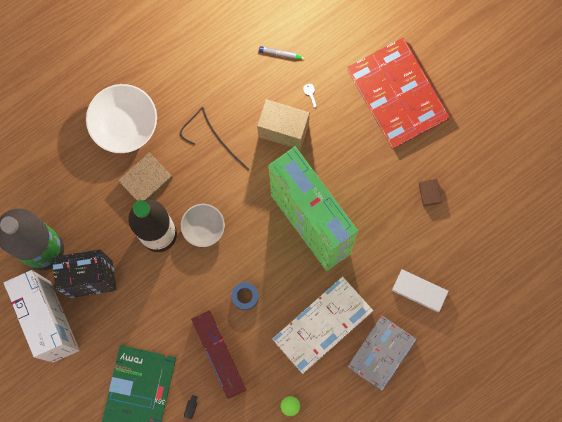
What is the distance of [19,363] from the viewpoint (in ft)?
8.120

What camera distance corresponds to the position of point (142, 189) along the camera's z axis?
2.511 m

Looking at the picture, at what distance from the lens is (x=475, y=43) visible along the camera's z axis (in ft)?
8.483

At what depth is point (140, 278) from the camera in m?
2.504

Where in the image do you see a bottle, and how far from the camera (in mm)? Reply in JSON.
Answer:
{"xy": [152, 225], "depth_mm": 2299}

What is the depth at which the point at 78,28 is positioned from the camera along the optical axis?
260.0 cm

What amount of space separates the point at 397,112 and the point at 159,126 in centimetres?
50.0

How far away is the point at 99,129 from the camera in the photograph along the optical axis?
254.5 cm

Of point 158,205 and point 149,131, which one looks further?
point 149,131

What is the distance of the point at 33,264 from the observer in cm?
242.1

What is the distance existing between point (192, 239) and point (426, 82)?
1.936ft

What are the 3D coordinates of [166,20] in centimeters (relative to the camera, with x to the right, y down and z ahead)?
(-24.4, -40.6, 260.1)

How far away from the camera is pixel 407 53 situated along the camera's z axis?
2563 mm

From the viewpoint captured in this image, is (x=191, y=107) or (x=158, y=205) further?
(x=191, y=107)

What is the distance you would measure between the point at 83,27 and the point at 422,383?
1.035m

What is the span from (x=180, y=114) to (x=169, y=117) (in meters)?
0.023

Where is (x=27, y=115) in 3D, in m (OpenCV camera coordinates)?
(-0.534, -0.201, 2.567)

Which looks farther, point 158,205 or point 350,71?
point 350,71
